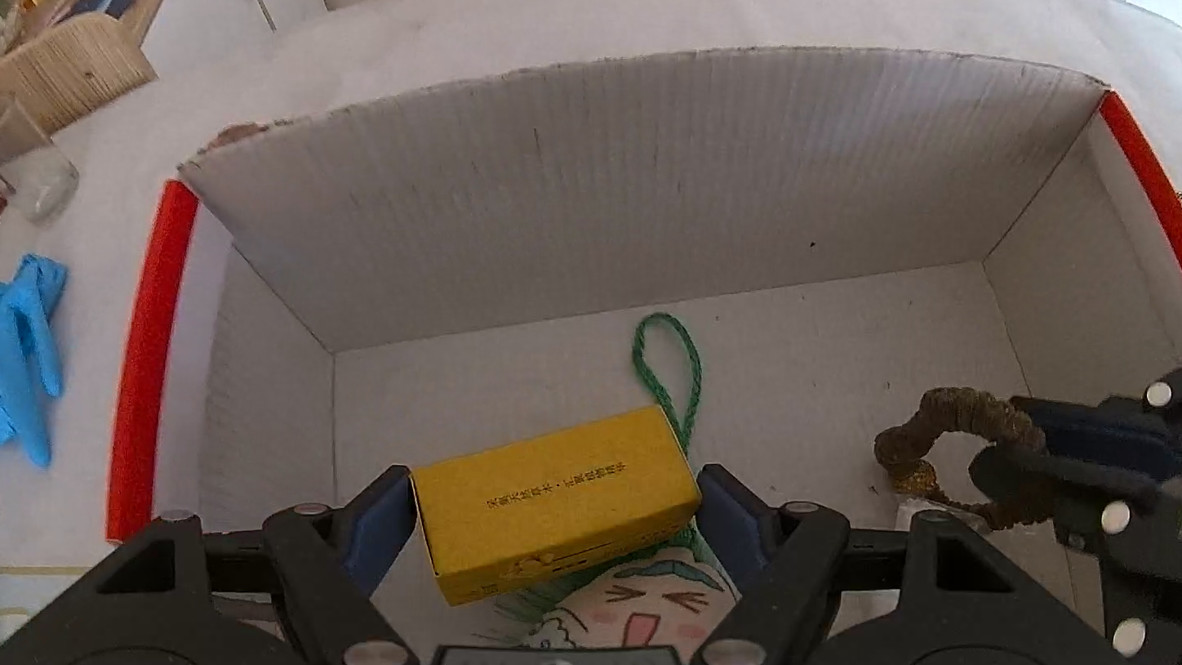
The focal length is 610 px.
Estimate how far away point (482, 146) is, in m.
0.147
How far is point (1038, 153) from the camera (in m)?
0.151
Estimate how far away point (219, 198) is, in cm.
14.3
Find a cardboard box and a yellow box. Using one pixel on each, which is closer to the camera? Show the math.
Cardboard box: at (415, 278), depth ≈ 18.9 cm
Yellow box: at (519, 514), depth ≈ 13.8 cm
Compare the depths: 13.8 < 18.9
Closer: yellow box
